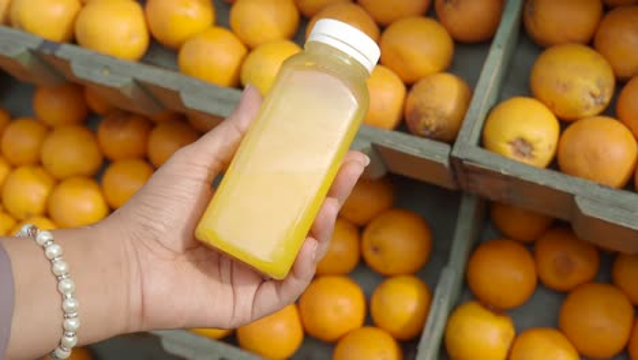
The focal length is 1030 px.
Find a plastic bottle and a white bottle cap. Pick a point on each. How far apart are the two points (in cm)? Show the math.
Plastic bottle: at (293, 150), depth ≈ 60.8 cm
White bottle cap: at (346, 41), depth ≈ 60.7 cm
Gap in the image plane ≈ 7.2 cm
Depth gap = 60.8 - 60.7 = 0.1 cm
Distance = √(gap in the image plane² + depth gap²) = √(7.2² + 0.1²) = 7.2 cm
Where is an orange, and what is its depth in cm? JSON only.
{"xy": [573, 81], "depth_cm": 77.1}
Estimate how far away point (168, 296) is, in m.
0.671
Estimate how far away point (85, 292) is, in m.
0.636
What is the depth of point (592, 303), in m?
0.809
